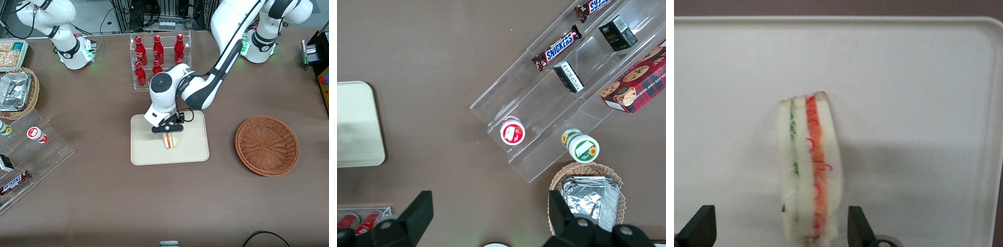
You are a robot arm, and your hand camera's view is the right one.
What two moves in the plane normal to the approach direction would put the TCP in line with the tray @ 687,99? Reply in plain English.
=> Shift 10.8 centimetres to the left and 6.5 centimetres up.
Say the depth of the sandwich @ 810,180. Reply in plain English.
=> Maybe 20.5 centimetres.
Gripper aimed at the sandwich @ 810,180, within 4 centimetres?
=> yes
